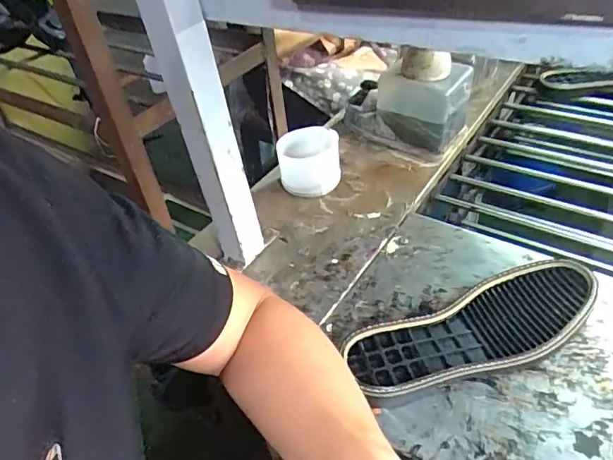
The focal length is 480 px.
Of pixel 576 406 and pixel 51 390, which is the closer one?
pixel 51 390

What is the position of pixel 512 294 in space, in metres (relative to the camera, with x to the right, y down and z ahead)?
(0.226, 0.071, 0.523)

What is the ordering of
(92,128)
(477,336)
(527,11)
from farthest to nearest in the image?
(92,128) → (477,336) → (527,11)

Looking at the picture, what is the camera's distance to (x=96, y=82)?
52.8 centimetres

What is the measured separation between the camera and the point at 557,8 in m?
0.28

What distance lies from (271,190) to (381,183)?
168mm

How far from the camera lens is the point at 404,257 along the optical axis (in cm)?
59.7

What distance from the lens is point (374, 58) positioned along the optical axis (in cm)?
128.8

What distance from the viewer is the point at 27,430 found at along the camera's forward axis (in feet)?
0.79

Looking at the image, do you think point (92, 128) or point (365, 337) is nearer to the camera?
point (365, 337)

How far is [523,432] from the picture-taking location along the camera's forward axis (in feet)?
1.38

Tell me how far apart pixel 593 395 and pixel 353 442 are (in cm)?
27.1

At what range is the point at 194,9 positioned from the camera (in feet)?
1.41

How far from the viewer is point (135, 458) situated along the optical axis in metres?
0.31

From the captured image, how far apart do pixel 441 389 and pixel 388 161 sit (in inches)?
16.69

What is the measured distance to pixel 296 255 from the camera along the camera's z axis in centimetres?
61.4

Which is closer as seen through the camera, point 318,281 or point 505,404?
point 505,404

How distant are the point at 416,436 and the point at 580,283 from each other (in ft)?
0.81

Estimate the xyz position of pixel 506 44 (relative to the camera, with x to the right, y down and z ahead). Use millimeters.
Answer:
(128, -119, 306)

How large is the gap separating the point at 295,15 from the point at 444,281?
0.34m

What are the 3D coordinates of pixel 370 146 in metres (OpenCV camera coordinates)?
(0.108, -0.141, 0.805)

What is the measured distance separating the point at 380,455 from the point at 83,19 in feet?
1.59

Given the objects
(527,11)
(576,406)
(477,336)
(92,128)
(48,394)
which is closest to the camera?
(48,394)
